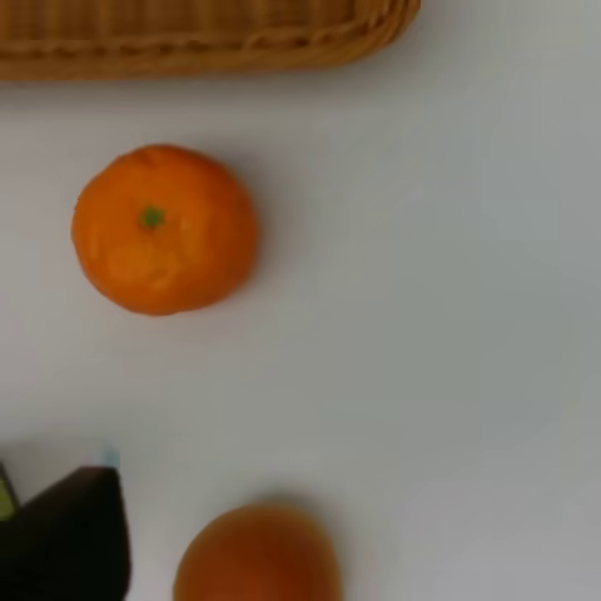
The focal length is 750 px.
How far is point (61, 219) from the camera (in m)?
0.358
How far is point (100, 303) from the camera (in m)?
0.351
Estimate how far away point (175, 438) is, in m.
0.341
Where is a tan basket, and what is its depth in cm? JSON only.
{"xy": [90, 46], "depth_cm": 30.2}
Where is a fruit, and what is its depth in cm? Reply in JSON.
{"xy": [165, 224], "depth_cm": 30.5}
